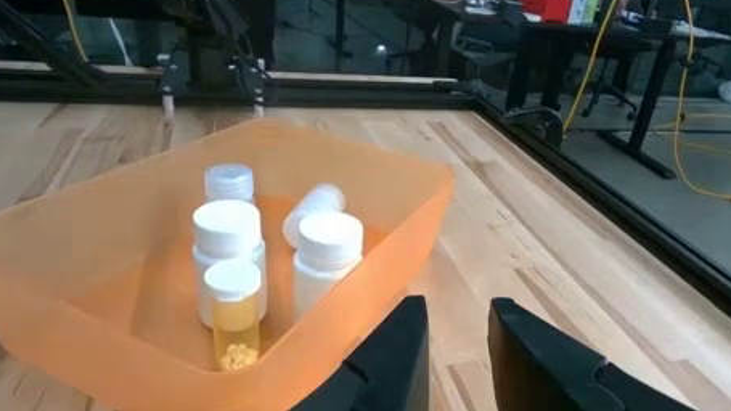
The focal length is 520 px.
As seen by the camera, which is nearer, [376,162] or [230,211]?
[230,211]

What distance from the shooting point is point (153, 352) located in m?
0.210

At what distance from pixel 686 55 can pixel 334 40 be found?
2173 millimetres

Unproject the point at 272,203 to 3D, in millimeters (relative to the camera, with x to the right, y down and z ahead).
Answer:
(-78, -2, 456)

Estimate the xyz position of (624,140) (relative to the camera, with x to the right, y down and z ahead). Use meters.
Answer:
(1.692, -0.427, 3.275)

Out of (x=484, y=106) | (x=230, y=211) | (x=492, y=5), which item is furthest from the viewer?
(x=492, y=5)

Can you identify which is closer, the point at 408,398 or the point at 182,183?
the point at 408,398

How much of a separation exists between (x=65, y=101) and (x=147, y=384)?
53.2 cm

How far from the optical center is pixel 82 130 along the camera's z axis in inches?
22.50

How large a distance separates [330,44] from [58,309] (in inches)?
138.23

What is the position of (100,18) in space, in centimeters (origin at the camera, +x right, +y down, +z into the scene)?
(-52.7, -37.3, 110.8)

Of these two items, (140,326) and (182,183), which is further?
(182,183)

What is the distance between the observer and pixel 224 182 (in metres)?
0.357

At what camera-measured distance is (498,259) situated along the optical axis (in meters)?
0.406

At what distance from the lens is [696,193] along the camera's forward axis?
272.6 centimetres

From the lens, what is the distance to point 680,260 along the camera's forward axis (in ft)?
1.334

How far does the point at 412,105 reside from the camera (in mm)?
748

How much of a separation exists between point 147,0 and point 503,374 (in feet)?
3.846

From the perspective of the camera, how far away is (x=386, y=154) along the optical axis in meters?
0.404

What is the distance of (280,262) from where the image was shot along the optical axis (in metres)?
0.379

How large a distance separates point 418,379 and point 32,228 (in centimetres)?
30.2

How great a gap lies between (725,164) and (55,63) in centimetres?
362.9

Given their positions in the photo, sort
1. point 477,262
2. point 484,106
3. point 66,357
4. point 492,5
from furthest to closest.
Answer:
1. point 492,5
2. point 484,106
3. point 477,262
4. point 66,357
